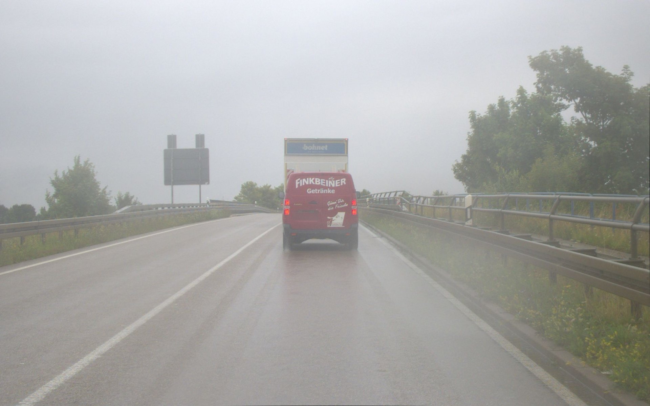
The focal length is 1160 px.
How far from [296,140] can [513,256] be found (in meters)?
27.1

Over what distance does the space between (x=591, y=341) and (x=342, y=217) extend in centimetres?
1753

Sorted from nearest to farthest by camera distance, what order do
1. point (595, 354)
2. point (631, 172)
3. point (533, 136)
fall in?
point (595, 354) < point (631, 172) < point (533, 136)

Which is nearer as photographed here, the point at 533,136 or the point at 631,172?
the point at 631,172

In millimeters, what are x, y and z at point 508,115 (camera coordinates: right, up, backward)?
(9950, 4432, -62028)

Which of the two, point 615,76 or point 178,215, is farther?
point 178,215

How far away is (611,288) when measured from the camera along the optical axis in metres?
10.6

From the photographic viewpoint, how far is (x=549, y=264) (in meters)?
14.0

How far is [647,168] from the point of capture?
37.1m

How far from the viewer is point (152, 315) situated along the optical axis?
13331 mm

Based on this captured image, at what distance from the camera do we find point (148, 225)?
1547 inches

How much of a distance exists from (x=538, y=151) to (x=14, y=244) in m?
29.6

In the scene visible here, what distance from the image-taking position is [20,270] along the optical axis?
66.6ft

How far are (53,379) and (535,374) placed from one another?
383 centimetres

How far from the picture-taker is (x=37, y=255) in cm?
2418

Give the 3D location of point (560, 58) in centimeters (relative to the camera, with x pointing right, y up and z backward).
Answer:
(782, 459, -3818)

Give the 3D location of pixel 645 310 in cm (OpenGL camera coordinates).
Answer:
(305, -105, -1096)

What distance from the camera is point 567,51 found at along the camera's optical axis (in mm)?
38027

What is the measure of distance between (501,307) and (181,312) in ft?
12.5

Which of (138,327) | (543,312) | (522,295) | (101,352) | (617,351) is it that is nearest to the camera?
(617,351)

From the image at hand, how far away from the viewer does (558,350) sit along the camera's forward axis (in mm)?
10253

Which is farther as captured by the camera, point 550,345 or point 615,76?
point 615,76

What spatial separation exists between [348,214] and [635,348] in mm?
17579
